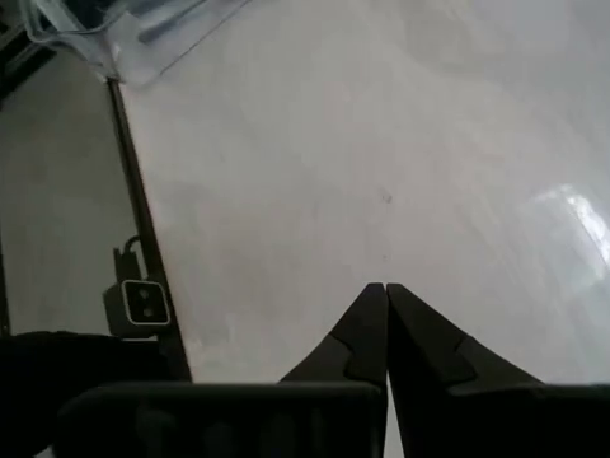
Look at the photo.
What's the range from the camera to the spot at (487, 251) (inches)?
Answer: 11.3 inches
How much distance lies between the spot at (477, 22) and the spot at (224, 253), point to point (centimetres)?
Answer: 30.3 centimetres
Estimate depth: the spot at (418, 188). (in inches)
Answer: 12.7 inches
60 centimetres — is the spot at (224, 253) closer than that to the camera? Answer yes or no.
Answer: yes
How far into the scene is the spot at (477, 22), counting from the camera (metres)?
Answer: 0.333 metres
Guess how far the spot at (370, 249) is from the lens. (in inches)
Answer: 13.0 inches
